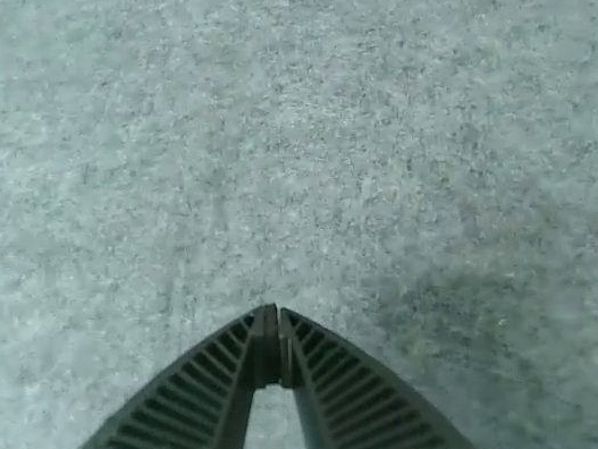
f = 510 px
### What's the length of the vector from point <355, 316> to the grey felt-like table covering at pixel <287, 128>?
I get 10.9 centimetres.

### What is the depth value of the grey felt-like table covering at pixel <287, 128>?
The grey felt-like table covering at pixel <287, 128> sits about 27.6 centimetres away.

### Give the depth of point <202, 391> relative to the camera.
9.8 centimetres from the camera.

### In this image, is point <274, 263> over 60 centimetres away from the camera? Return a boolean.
false

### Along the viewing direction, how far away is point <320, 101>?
It's 28.1 centimetres away.

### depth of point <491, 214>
Its depth is about 24.2 centimetres.

